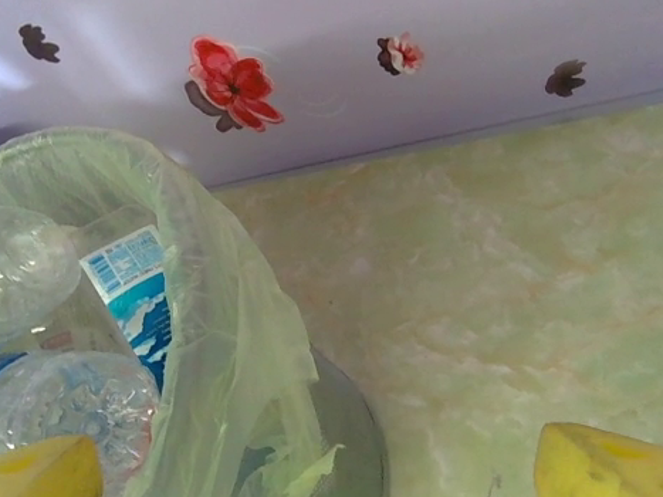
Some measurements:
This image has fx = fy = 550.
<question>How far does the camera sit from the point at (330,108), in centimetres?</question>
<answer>The depth is 52.8 centimetres.</answer>
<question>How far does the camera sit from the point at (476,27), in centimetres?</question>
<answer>The depth is 44.3 centimetres.</answer>
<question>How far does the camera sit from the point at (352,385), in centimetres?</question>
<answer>The depth is 44.8 centimetres.</answer>
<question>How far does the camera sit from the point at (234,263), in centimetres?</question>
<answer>The depth is 20.5 centimetres.</answer>
